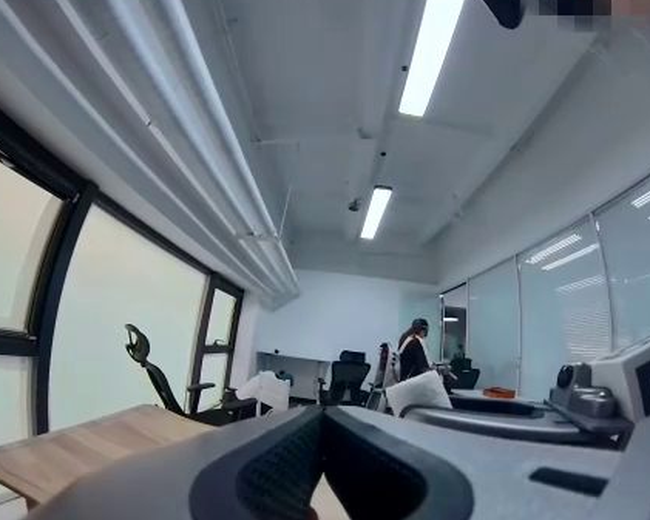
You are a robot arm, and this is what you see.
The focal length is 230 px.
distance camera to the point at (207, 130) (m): 0.9
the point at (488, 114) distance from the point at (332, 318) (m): 3.7
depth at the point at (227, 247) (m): 2.3
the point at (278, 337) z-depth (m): 3.9
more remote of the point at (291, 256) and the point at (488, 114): point at (291, 256)
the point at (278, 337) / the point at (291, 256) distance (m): 1.6
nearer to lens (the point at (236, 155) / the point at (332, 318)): point at (236, 155)
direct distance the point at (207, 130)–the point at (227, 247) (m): 1.5
